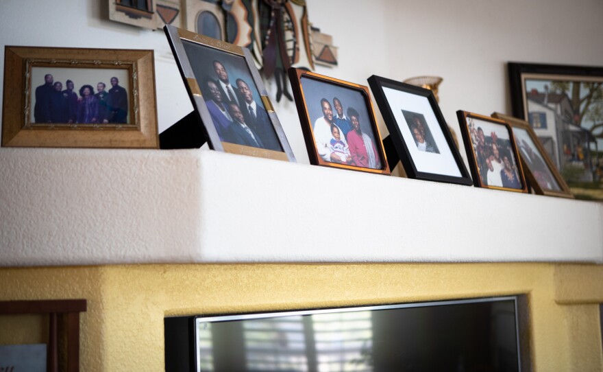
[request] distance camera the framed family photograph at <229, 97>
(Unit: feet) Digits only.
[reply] 6.0
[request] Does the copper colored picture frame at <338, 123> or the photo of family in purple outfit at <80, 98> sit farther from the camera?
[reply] copper colored picture frame
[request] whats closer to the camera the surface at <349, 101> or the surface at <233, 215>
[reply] surface at <233, 215>
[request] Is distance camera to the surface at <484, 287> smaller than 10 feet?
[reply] Yes
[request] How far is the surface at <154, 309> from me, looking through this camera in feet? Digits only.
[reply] 5.5
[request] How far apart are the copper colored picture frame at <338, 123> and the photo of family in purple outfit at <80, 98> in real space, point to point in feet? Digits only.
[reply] 1.9
